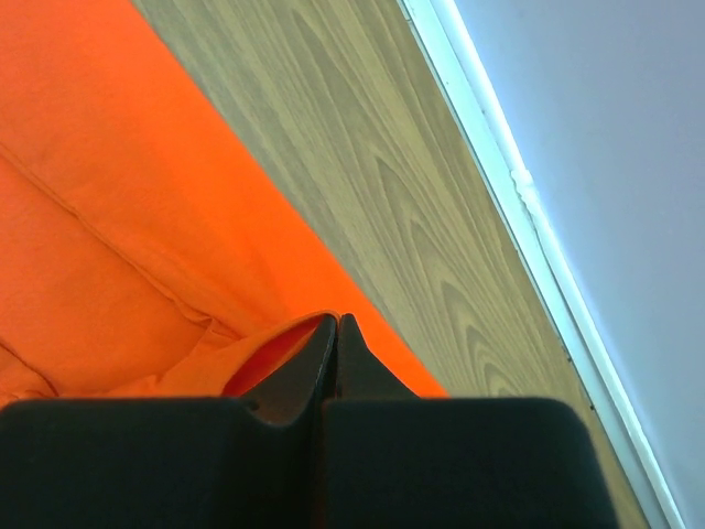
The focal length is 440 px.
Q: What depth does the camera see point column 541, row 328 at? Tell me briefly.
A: 31.6 cm, roughly.
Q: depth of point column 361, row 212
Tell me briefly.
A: It's 26.7 cm away.
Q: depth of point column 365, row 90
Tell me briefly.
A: 27.2 cm.
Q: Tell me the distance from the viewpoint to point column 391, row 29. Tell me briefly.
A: Maybe 28.1 cm.
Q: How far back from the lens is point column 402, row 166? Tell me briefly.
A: It's about 27.9 cm away.
